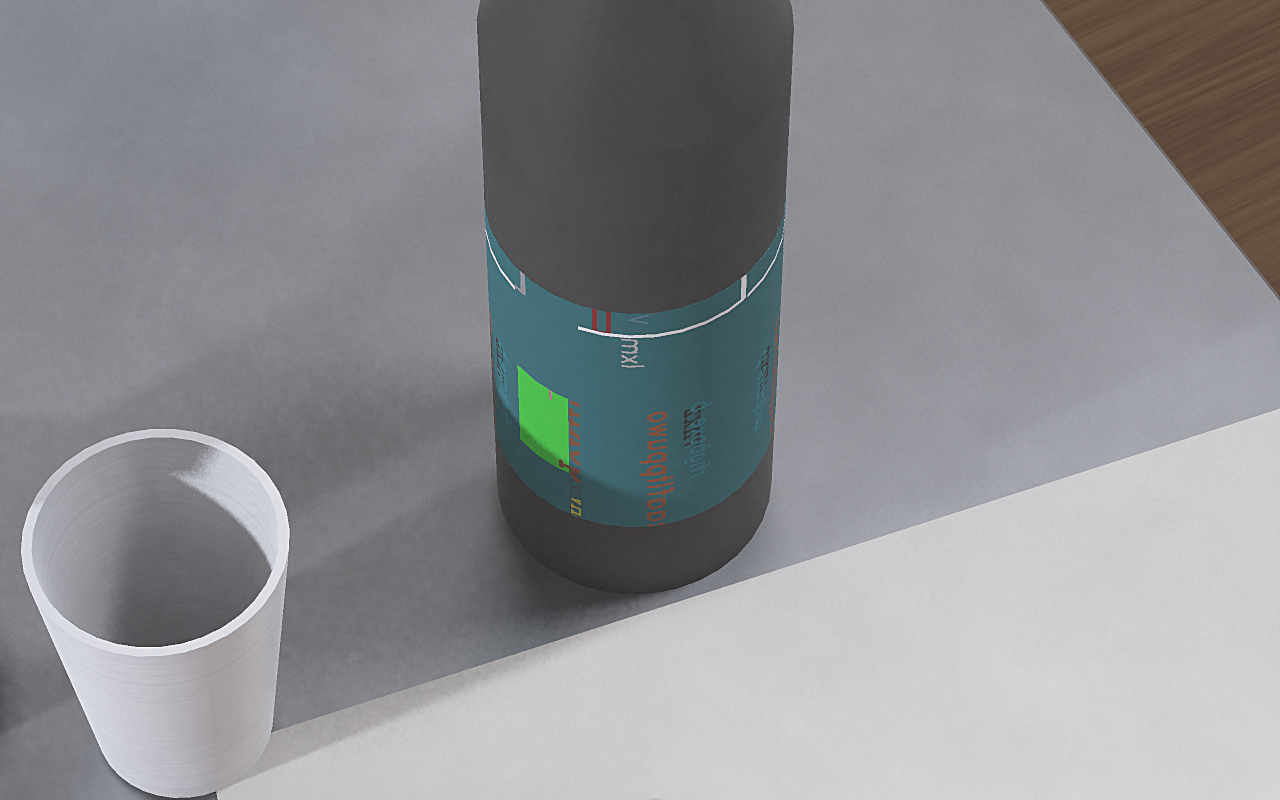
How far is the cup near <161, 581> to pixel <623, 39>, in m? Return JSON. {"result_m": 0.27}
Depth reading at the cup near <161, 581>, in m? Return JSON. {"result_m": 1.39}
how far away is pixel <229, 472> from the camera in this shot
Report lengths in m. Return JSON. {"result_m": 1.34}
